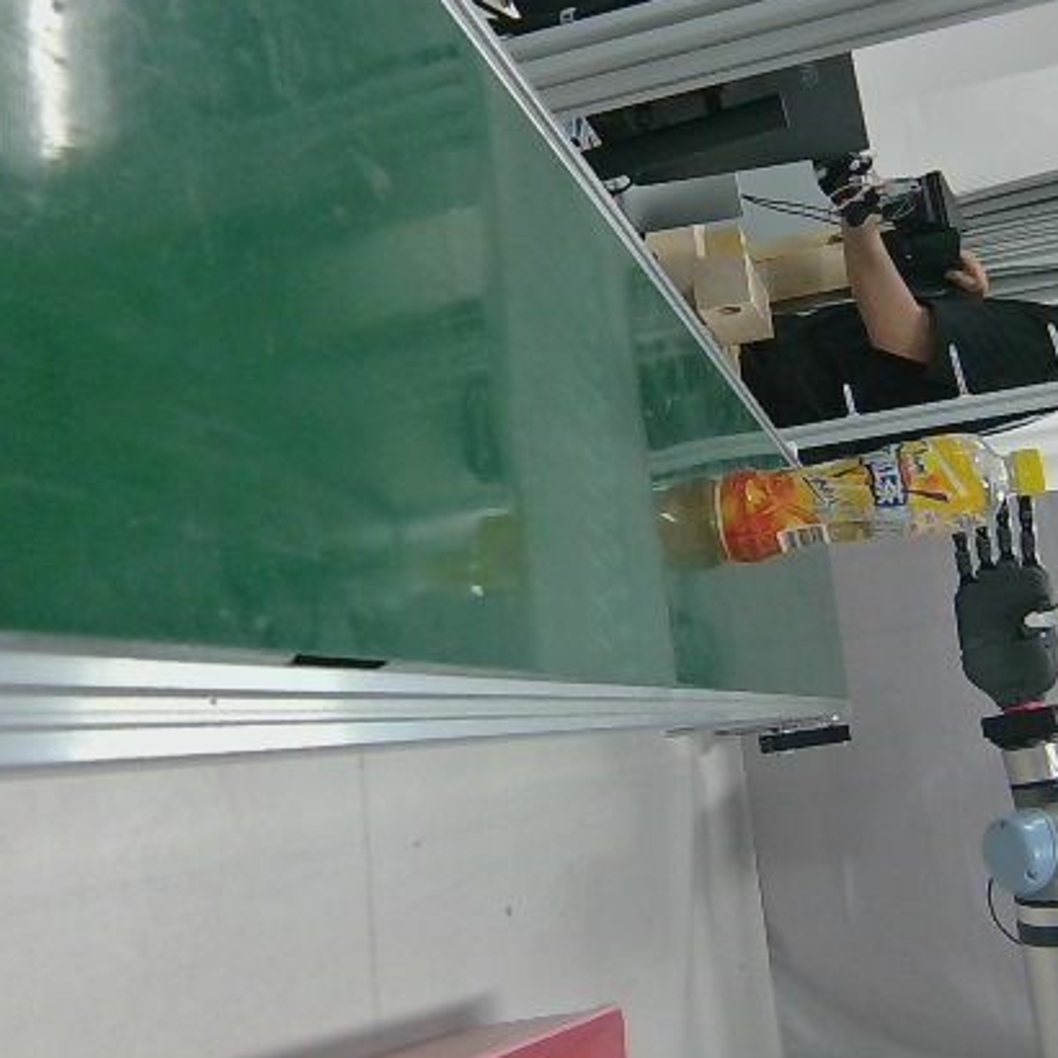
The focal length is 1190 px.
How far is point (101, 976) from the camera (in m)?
0.476
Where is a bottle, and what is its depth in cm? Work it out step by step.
Position in the image: (824, 499)
Edge pixels: (845, 459), (859, 538)
Apparent size = sqrt((859 - 845)^2 + (538 - 459)^2) = 80 px
True size: about 6.0 cm
Depth = focal length * true size / apparent size = 1190 * 6.0 / 80 = 89.2 cm
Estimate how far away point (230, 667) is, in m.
0.243
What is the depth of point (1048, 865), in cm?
115.5
